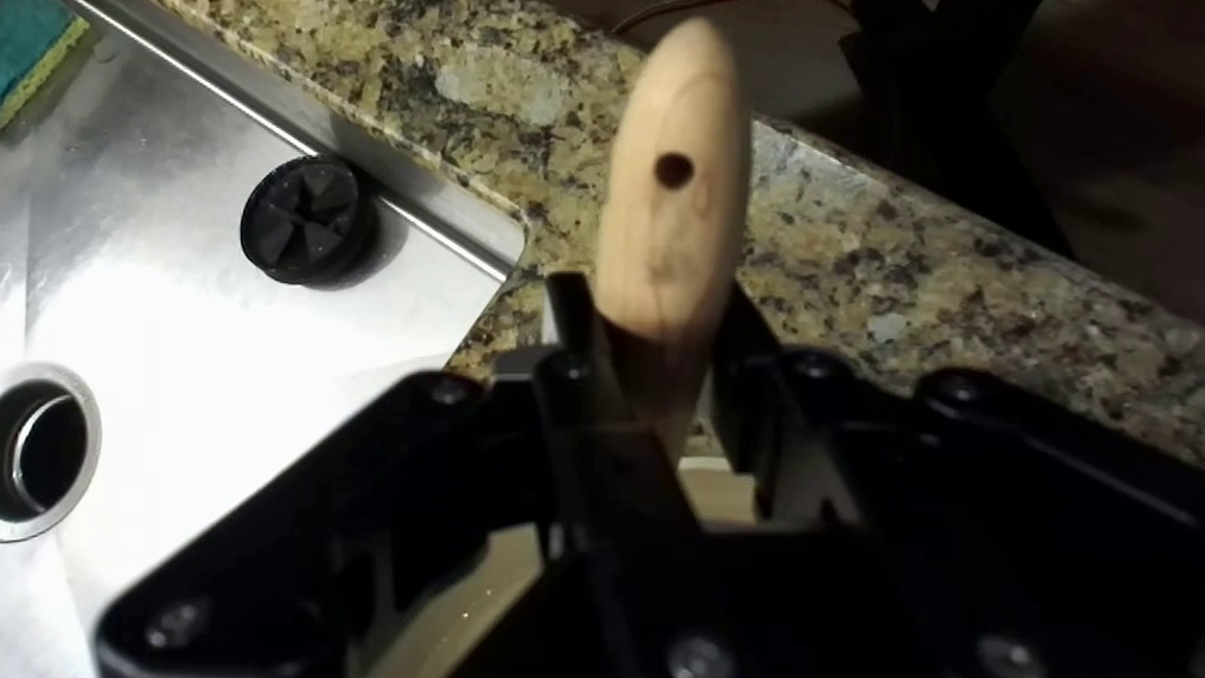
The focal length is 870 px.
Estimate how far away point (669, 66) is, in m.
0.135
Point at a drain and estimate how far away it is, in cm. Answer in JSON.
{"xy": [16, 476], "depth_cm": 57.6}
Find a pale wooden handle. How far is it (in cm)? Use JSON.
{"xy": [679, 166], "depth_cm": 13.6}
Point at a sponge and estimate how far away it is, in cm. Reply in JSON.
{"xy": [5, 56], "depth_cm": 63.8}
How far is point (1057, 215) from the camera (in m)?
1.103
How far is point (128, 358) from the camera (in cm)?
57.4
